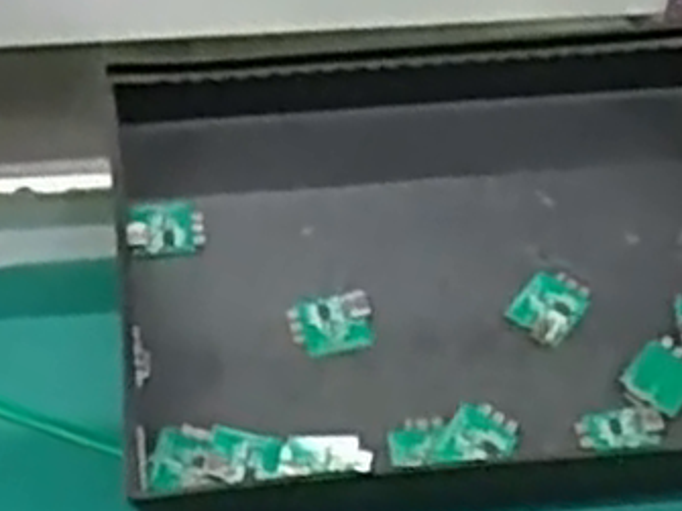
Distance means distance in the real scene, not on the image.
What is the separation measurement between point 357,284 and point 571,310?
0.073 metres

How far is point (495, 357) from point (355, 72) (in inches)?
4.68

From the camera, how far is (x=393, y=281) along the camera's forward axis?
0.522 m

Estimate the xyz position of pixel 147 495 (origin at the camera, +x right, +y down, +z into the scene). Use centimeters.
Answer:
(-5.8, 7.2, 45.1)

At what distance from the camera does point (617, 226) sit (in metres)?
0.544

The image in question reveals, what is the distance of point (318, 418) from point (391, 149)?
0.434ft

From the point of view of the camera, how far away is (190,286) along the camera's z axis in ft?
1.698

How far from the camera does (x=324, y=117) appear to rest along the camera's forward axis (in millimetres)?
569

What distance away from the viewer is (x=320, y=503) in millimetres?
463

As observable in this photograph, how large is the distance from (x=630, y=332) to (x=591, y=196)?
61 millimetres

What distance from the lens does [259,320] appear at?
0.511 metres

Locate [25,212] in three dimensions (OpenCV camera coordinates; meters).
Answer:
(-0.115, -0.016, 0.546)

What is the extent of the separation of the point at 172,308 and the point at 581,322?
140 mm

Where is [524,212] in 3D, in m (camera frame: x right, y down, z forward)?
(0.065, -0.015, 0.544)

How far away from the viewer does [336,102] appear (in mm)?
564

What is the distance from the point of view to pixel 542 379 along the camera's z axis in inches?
19.98

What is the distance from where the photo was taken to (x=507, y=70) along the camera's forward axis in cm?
56.3
